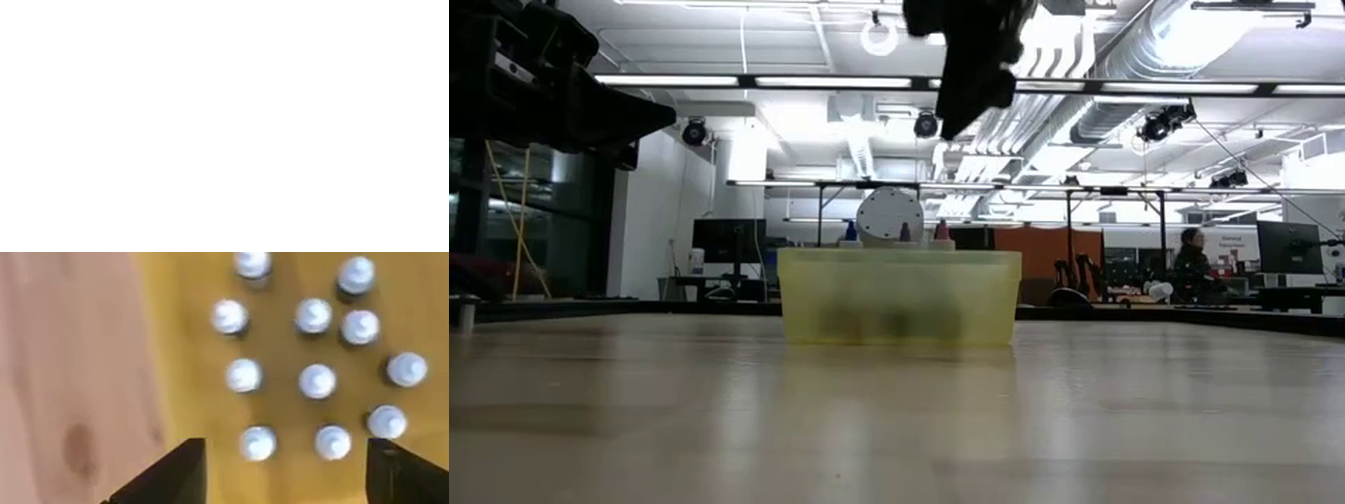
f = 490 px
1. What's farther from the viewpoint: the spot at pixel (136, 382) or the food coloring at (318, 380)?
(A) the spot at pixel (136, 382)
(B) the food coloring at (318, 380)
A
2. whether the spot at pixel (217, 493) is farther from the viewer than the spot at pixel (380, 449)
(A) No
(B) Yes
B
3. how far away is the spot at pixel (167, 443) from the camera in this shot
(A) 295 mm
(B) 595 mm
A
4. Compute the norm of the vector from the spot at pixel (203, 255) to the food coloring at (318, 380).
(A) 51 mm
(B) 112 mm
B
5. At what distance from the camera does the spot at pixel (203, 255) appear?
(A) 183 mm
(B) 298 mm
B
